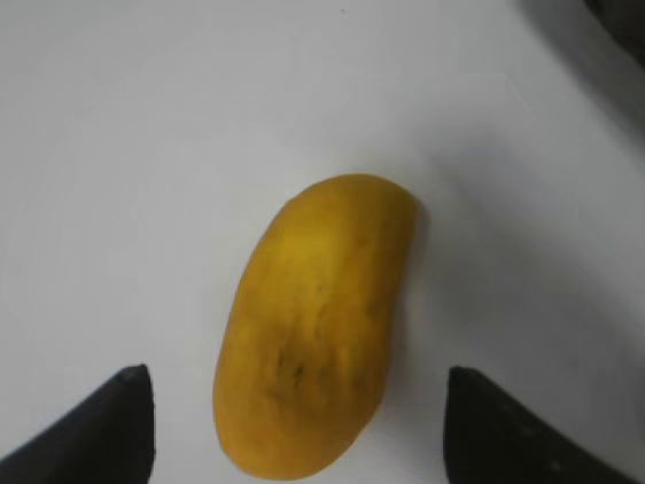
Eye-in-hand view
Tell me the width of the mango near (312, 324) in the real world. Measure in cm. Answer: about 6.0 cm
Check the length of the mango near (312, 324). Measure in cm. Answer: about 11.6 cm
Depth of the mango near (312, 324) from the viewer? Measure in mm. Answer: about 194 mm
